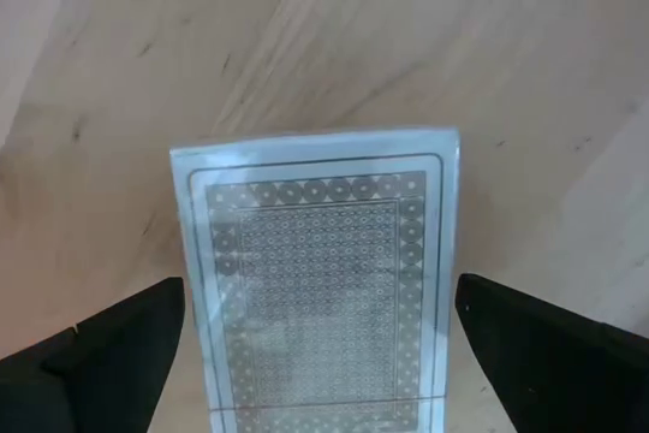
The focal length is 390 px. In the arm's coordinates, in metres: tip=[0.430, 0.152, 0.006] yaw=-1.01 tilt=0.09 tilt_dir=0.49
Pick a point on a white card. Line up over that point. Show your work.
White card: pixel (314, 277)
Spot straight below the gripper: (317, 288)
Gap right in the image ≈ -0.001 m
Gap up in the image ≈ 0.009 m
Image right, in the arm's axes = (cos(yaw), sin(yaw)) = (cos(-1.01), sin(-1.01)) = (0.532, -0.847)
Image up, in the arm's axes = (-sin(yaw), cos(yaw)) = (0.847, 0.532)
Move = gap right × image right + gap up × image up = -0.001 × (0.532, -0.847) + 0.009 × (0.847, 0.532) = (0.007, 0.006) m
New position = tip + move = (0.430, 0.152) + (0.007, 0.006) = (0.437, 0.158) m
Distance to move = √(0.007² + 0.006²) = 0.009 m
Already lined up (within 0.02 m)? 0.009 < 0.02, so yes
